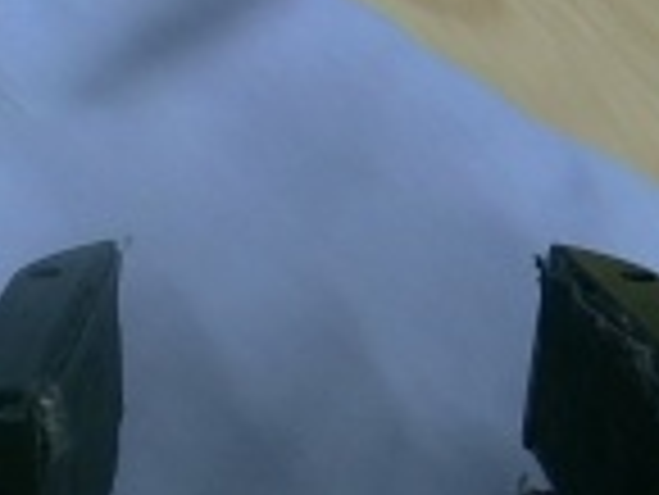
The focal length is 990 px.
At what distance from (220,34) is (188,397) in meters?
0.049

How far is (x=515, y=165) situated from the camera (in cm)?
14.2

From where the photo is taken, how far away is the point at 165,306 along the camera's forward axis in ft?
0.400

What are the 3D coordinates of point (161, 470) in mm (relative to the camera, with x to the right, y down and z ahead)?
(-20, 27, 116)

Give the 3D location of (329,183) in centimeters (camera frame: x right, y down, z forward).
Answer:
(0.0, -0.8, 13.3)

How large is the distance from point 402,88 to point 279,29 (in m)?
0.019

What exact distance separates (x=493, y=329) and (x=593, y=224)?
0.074 ft

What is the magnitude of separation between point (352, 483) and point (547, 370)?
35 millimetres

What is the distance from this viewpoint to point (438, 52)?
0.143 m

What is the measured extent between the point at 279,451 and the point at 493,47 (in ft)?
0.218

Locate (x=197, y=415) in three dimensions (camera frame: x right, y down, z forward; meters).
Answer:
(-0.016, 0.021, 0.119)

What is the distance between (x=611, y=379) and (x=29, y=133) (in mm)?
76

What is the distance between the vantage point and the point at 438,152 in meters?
0.139

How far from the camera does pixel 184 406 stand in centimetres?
11.9

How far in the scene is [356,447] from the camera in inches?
4.90

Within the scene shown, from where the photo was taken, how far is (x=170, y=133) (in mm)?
128

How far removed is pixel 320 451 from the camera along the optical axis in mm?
123

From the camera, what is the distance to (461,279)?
5.31 inches
